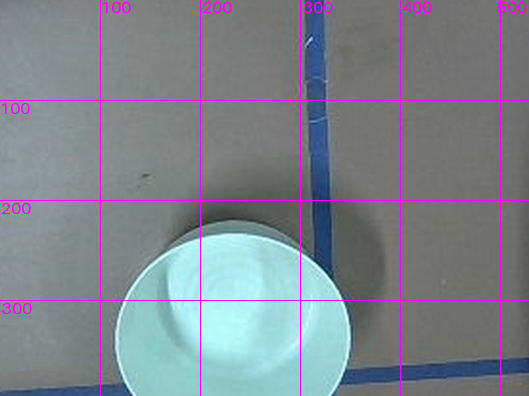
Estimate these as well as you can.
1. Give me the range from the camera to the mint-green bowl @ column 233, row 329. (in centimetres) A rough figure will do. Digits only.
51
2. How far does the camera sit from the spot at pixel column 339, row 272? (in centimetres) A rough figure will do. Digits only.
50
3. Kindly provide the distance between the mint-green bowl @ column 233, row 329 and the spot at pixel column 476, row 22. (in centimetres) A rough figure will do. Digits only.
21
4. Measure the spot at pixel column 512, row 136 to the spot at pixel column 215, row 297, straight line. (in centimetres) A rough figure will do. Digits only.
18
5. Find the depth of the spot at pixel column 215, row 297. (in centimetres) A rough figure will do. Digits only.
50
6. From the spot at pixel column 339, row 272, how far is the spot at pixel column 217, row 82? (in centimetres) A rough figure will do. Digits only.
13
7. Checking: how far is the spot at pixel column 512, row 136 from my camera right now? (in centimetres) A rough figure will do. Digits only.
47
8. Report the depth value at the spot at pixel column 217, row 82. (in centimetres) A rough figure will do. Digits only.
46
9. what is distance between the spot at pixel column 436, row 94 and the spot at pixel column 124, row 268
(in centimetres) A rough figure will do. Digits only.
19
